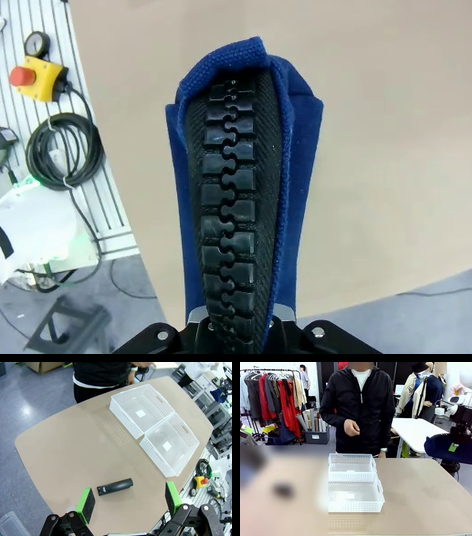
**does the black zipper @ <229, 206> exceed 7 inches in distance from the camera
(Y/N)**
N.

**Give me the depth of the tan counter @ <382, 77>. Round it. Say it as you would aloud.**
Fifteen inches.

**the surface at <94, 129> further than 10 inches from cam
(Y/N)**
Y.

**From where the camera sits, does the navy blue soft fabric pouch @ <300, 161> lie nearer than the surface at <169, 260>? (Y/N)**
Y.

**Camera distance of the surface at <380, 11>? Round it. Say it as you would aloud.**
Fourteen inches.

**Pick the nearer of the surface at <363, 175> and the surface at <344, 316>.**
The surface at <363, 175>.

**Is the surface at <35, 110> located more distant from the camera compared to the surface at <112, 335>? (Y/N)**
N.

